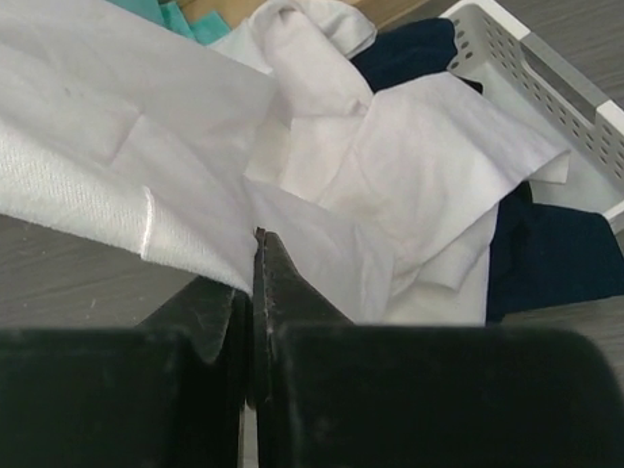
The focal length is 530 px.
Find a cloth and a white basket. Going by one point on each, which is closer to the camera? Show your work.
Cloth: pixel (556, 254), depth: about 31.2 cm
White basket: pixel (620, 165), depth: about 36.7 cm
Depths: 31.2 < 36.7
Closer to the camera: cloth
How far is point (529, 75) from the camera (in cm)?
41.8
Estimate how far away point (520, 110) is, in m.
0.46
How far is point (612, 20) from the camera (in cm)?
44.9
